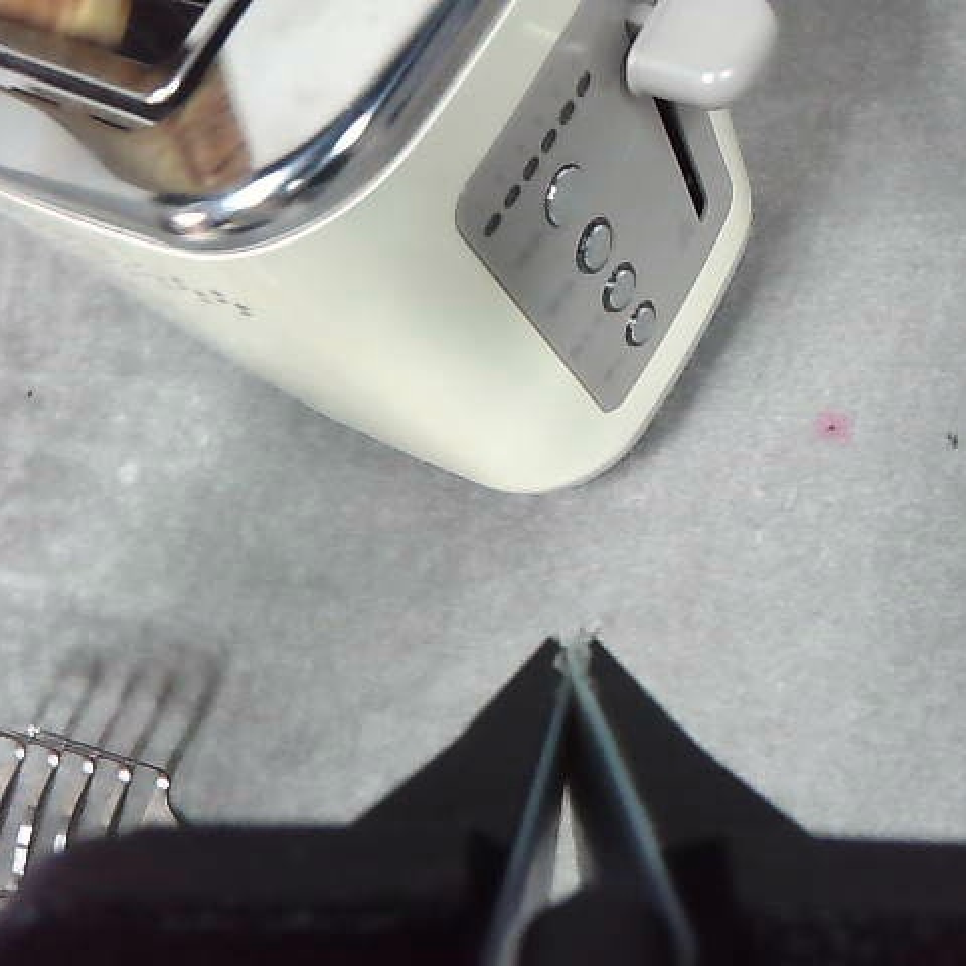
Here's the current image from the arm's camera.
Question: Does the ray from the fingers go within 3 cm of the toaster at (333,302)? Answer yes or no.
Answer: No.

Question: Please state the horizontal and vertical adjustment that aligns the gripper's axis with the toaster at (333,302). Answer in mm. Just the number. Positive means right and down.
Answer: [-54, -38]

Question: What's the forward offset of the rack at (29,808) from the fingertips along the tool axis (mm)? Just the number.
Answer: 180

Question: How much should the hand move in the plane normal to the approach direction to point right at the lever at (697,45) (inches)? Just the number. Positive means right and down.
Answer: [+1.0, -3.5]

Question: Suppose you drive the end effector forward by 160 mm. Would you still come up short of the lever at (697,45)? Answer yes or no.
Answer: No.

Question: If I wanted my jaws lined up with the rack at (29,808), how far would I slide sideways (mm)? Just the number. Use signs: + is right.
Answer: -225

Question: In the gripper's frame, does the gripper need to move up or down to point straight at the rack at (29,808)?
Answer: down

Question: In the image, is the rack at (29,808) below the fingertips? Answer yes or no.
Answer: Yes.

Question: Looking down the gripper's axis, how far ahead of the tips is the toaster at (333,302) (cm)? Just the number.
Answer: 7.8

